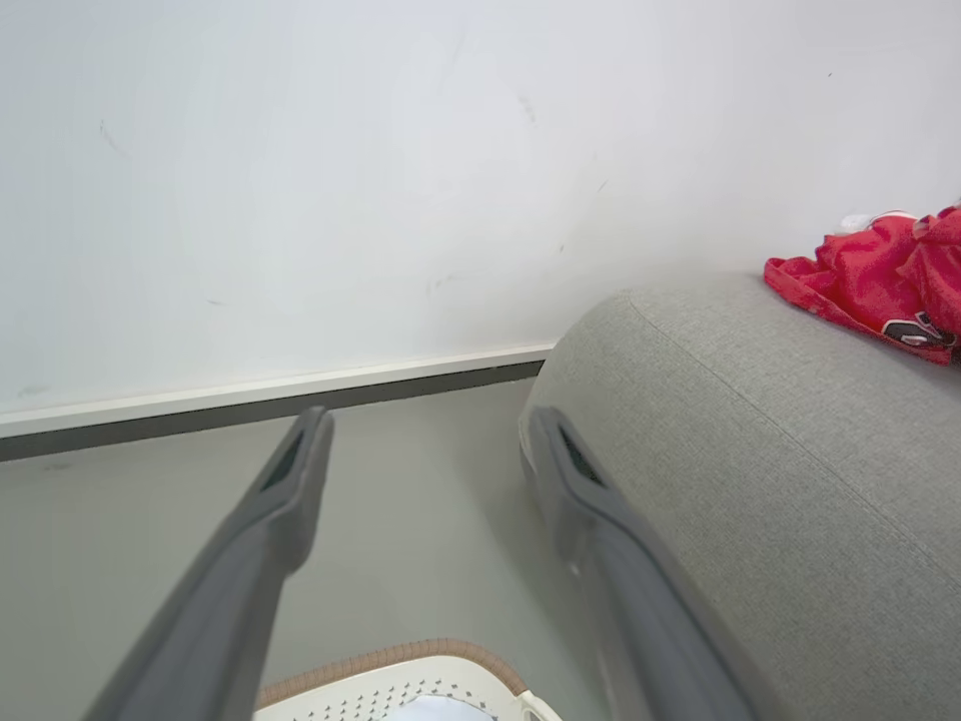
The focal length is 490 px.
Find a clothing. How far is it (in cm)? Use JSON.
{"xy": [931, 280], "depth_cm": 38.2}
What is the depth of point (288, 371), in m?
0.67
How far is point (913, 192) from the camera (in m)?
1.04
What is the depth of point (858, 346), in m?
0.41
